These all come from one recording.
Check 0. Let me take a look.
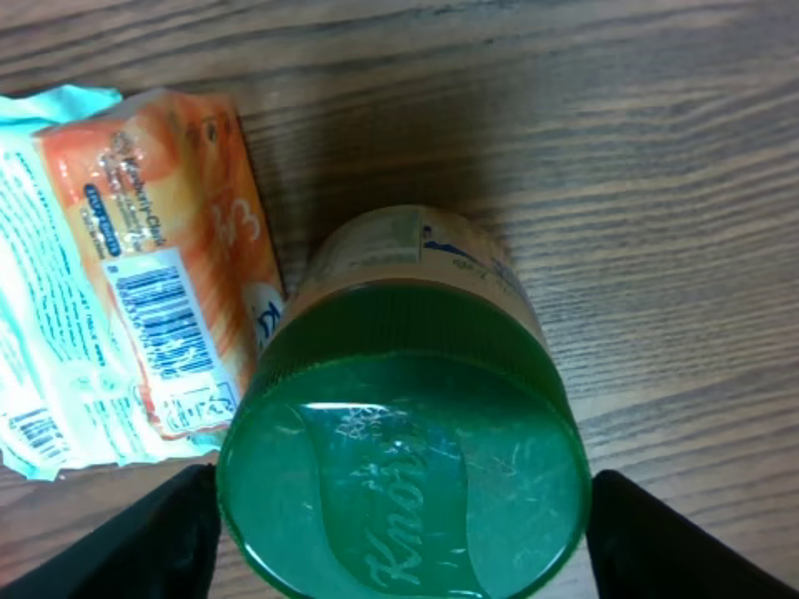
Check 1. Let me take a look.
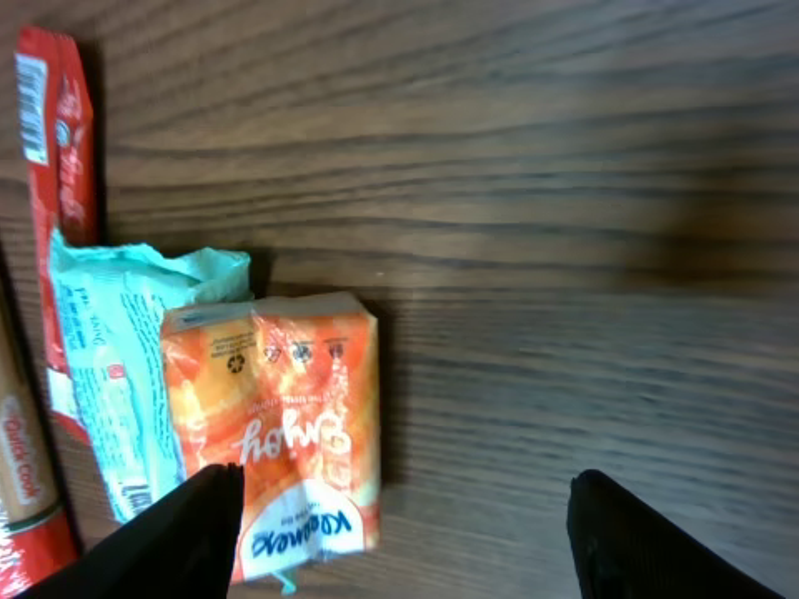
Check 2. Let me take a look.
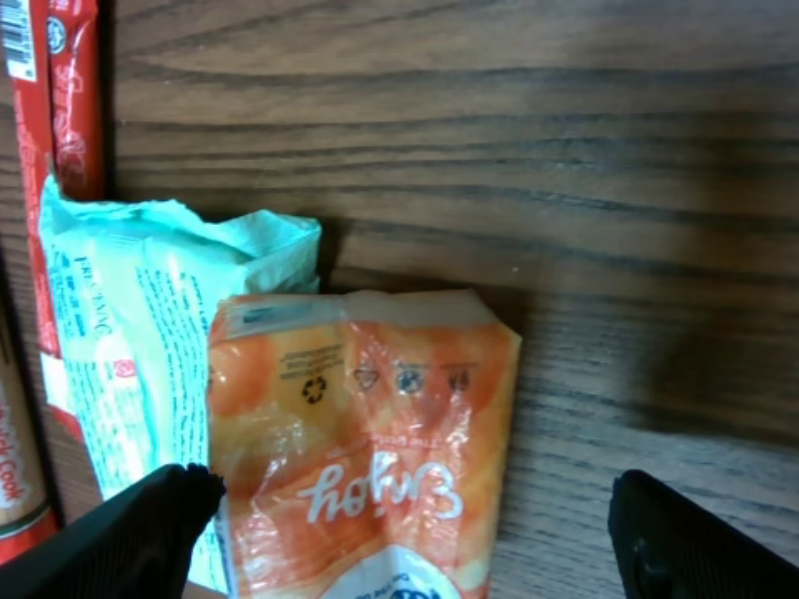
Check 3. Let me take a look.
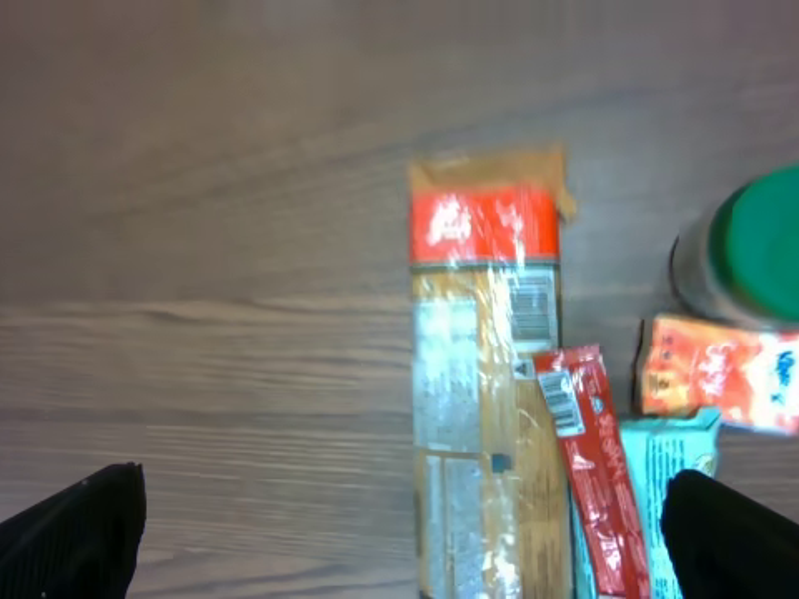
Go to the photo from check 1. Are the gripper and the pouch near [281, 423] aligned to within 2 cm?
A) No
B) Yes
A
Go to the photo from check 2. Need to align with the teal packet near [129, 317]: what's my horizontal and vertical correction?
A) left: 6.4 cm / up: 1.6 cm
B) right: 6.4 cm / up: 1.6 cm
A
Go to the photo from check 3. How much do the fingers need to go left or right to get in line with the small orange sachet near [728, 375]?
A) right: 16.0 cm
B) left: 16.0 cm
A
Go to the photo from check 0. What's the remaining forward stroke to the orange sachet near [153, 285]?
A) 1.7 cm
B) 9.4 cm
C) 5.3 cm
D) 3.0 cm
D
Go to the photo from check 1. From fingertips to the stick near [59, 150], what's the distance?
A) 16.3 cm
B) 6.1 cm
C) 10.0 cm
A
